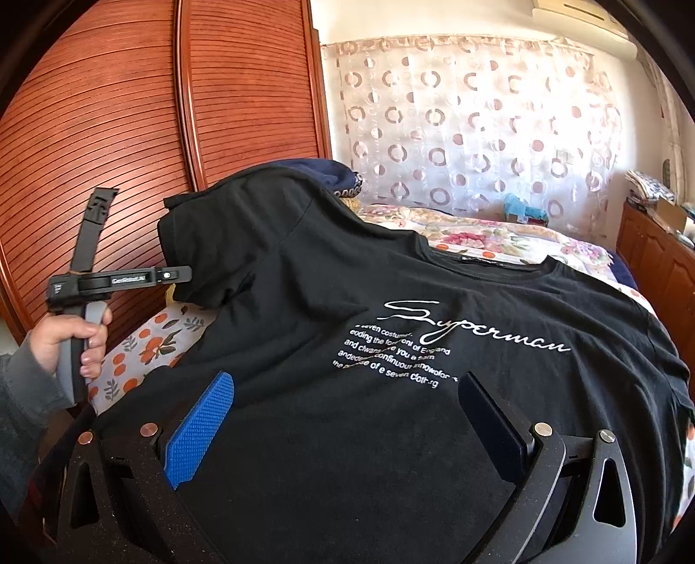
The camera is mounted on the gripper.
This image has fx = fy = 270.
Estimate the distance from the camera to the T-shirt at column 330, row 313. Round it. 34 centimeters.
Estimate the distance from the camera to the point at column 418, row 222. Round it. 131 centimeters.
Estimate the distance from the camera to the point at column 442, row 503. Round it. 14 centimeters.
